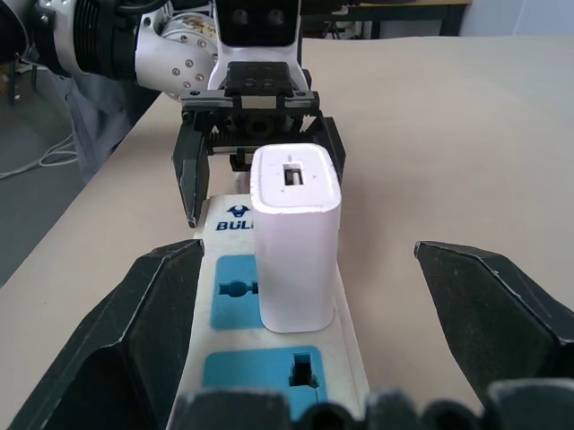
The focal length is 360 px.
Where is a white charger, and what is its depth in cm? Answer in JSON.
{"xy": [296, 190], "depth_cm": 9.7}
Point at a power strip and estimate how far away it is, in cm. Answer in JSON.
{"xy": [316, 366], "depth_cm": 10.1}
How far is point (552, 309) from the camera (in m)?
0.063
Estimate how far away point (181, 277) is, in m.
0.085
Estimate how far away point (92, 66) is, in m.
0.261
